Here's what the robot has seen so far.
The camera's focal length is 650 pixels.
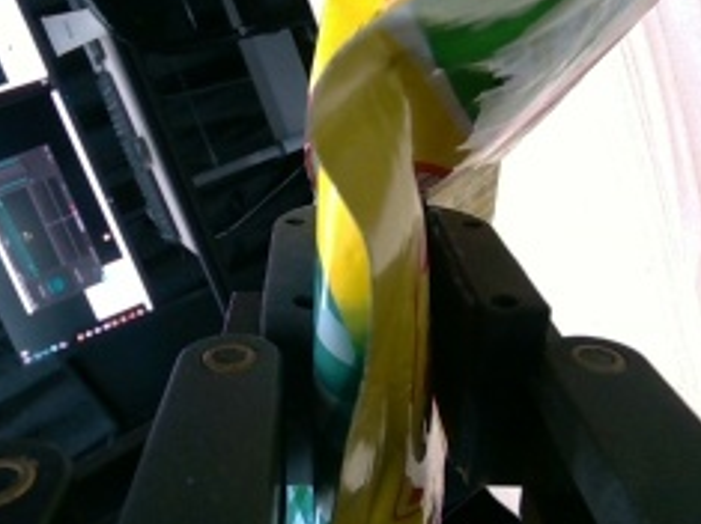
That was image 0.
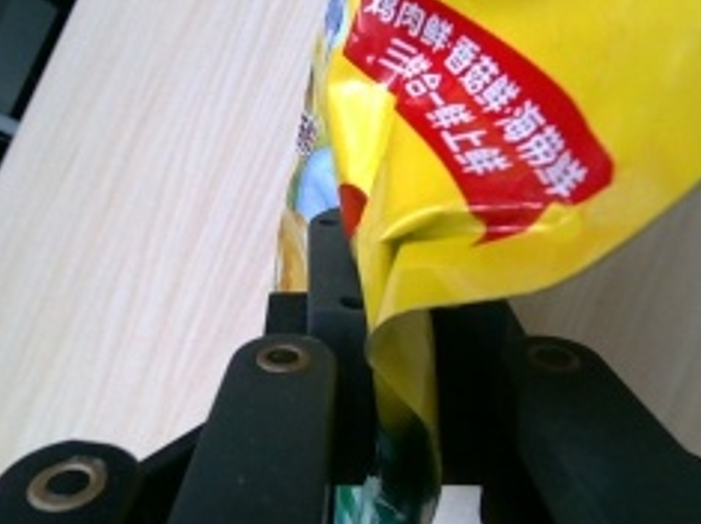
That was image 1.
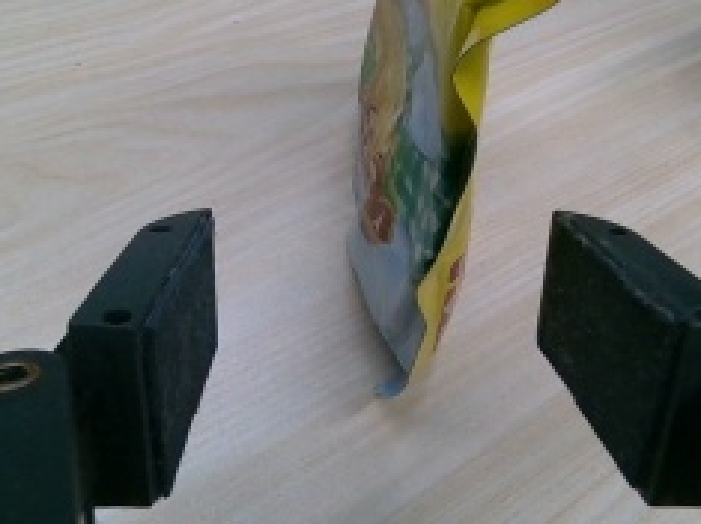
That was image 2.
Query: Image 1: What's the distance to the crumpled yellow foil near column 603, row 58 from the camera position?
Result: 2.5 inches
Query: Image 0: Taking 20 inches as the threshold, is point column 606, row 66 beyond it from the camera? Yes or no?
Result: No
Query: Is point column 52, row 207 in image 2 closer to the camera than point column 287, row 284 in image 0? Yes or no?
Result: No
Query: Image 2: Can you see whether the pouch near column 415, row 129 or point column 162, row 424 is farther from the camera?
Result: The pouch near column 415, row 129
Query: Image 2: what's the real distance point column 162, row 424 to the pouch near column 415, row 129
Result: 3.6 inches
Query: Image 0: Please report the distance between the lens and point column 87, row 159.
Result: 64.3 inches
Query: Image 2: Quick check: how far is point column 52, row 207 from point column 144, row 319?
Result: 5.2 inches
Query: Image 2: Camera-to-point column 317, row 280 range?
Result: 7.4 inches
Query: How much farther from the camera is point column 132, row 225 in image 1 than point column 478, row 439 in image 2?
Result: 7.3 inches
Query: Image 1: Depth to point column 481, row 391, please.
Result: 3.2 inches
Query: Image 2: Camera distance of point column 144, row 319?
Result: 2.9 inches
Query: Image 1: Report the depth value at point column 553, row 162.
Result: 2.5 inches
